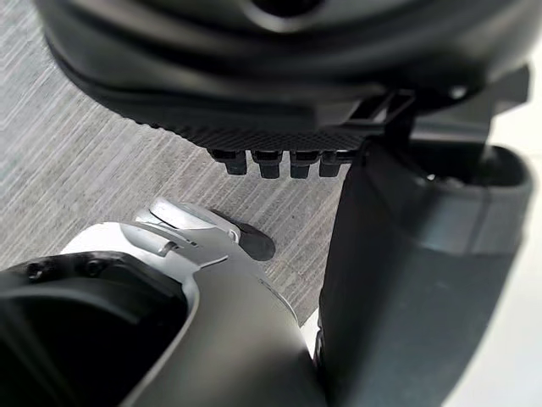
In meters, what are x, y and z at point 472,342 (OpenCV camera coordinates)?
(0.038, 0.026, 0.051)

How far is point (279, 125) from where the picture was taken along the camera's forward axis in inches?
2.37

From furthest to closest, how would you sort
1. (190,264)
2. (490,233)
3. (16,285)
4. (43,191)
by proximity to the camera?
(43,191)
(190,264)
(16,285)
(490,233)

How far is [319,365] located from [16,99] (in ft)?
2.46

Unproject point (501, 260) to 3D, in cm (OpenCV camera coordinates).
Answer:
(3.8, 0.8, 4.4)

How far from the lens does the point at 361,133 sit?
0.216 feet

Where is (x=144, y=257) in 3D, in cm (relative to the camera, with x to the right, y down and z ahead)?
(-5.8, 1.8, 10.5)

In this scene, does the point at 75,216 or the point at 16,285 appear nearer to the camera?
the point at 16,285

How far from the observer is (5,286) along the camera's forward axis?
0.06m

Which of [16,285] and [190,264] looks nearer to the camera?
[16,285]

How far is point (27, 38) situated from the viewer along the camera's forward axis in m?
0.49

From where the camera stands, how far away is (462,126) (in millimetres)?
49

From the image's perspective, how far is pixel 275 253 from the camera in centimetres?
59.8

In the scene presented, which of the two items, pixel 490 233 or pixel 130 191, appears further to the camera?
pixel 130 191

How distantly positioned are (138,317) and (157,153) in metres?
0.56

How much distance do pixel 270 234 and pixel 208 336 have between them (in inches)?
20.74

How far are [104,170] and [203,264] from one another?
56.7 cm

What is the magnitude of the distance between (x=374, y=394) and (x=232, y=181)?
549 millimetres

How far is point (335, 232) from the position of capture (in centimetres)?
7.5

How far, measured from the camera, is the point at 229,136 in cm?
7.6

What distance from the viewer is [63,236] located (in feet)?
1.77

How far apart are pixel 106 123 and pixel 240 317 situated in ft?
2.03

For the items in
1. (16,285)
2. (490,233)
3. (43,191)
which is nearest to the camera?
(490,233)
